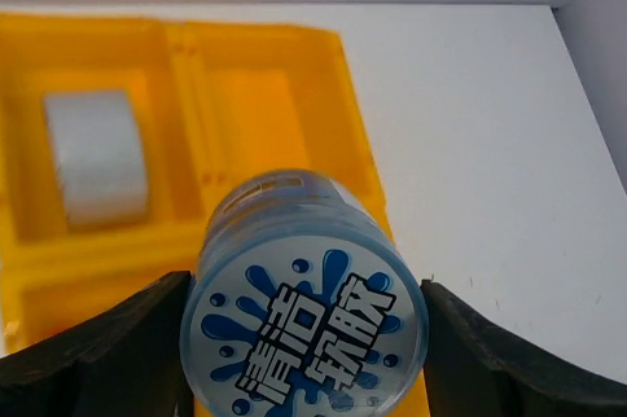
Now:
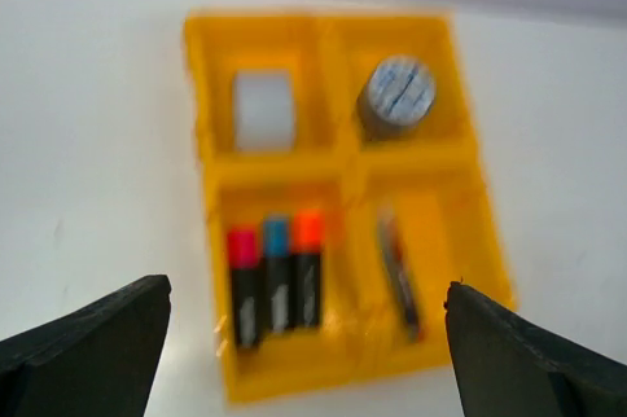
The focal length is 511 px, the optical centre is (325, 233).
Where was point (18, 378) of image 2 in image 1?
on the gripper
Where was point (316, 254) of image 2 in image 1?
hidden
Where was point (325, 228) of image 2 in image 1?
hidden
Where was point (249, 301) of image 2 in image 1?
out of view
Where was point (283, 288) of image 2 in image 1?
out of view
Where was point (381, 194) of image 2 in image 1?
hidden
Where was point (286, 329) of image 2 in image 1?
out of view
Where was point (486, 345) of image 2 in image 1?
on the gripper
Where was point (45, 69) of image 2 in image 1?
out of view
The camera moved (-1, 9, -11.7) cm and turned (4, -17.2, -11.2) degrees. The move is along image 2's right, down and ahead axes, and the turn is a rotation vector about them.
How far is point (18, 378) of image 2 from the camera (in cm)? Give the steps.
Same point in image 1: it moves with the camera, so can't triangulate
Estimated depth ≈ 7.8 cm
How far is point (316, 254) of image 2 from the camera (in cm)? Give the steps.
Same point in image 1: hidden, so can't triangulate
Estimated depth ≈ 45.7 cm
